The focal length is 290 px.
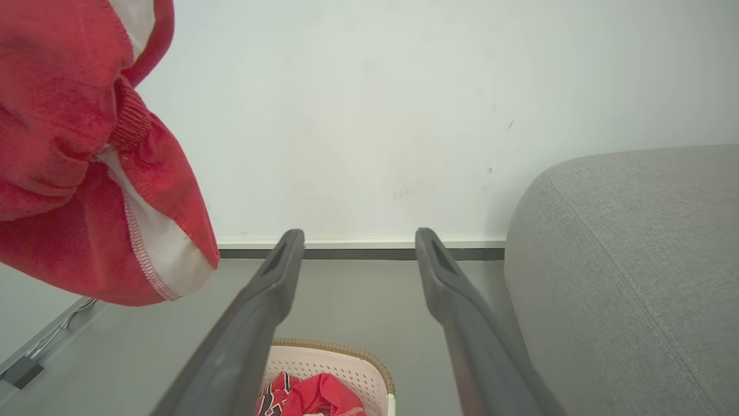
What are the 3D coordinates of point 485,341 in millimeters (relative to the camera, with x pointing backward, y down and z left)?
(-65, 26, -27)

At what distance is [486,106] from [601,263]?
14.26 inches

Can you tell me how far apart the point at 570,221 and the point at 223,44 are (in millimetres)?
685

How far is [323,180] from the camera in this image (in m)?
0.688

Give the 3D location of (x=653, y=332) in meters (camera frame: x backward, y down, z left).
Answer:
(-0.212, 0.081, -0.225)

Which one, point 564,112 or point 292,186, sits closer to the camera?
point 564,112

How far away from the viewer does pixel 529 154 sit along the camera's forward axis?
0.558 m

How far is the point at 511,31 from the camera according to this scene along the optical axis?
45.2 cm

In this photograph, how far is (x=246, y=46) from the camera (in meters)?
0.547

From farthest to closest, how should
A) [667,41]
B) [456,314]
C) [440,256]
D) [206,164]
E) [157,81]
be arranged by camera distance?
[206,164] > [157,81] > [667,41] > [440,256] > [456,314]

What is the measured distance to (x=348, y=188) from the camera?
0.685m

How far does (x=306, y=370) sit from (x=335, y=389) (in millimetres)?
61

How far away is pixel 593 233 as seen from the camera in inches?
11.94

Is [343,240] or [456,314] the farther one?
[343,240]

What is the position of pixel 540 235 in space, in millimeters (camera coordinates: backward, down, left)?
(-385, 7, -234)

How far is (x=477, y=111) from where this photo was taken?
0.533 meters

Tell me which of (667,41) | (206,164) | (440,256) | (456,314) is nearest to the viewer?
(456,314)

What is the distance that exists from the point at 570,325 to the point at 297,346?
0.379 meters

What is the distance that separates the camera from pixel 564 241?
0.334 meters

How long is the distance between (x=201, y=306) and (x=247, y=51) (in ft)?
2.173

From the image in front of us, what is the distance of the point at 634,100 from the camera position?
0.467 meters

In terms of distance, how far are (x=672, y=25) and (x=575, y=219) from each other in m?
0.383

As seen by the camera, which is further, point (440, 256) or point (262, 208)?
point (262, 208)
